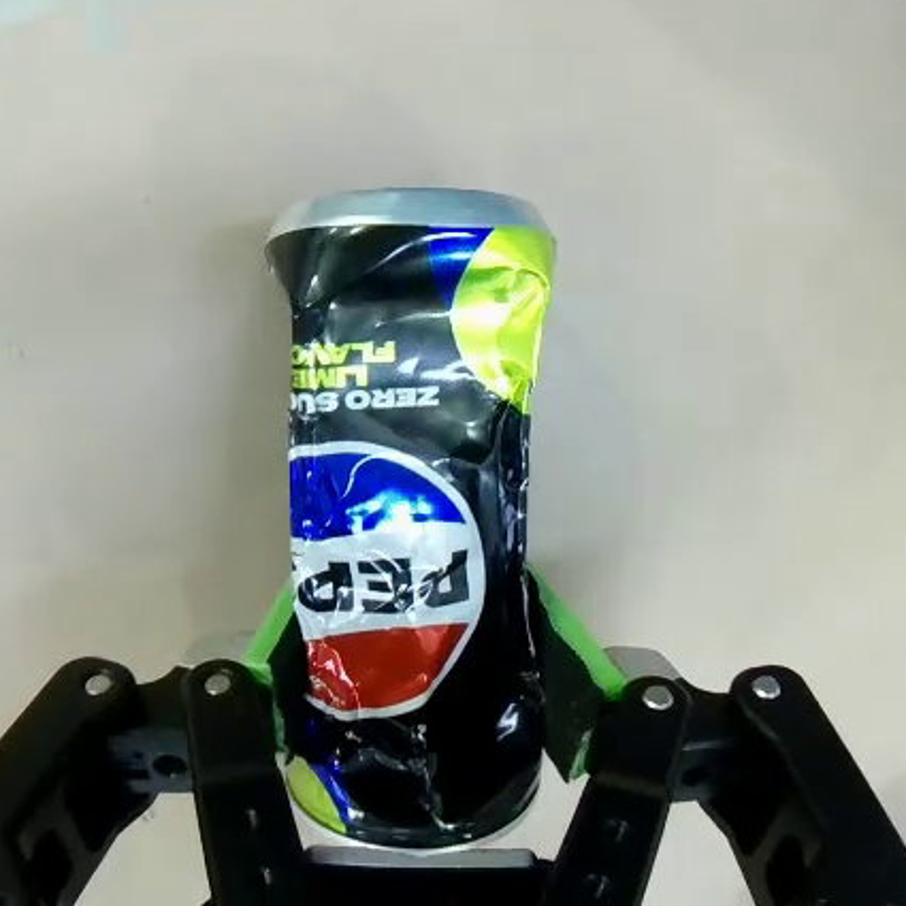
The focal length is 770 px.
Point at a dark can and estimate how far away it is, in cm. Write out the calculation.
Pixel: (416, 286)
Edges: (290, 519), (525, 519)
Size in pixels = 525 - 290 = 235 px
True size ≈ 3.8 cm
Distance = focal length × true size / size in pixels = 770 × 3.8 / 235 = 12.5 cm
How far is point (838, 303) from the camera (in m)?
0.177
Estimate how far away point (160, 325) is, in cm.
15.9
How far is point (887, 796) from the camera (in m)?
0.199
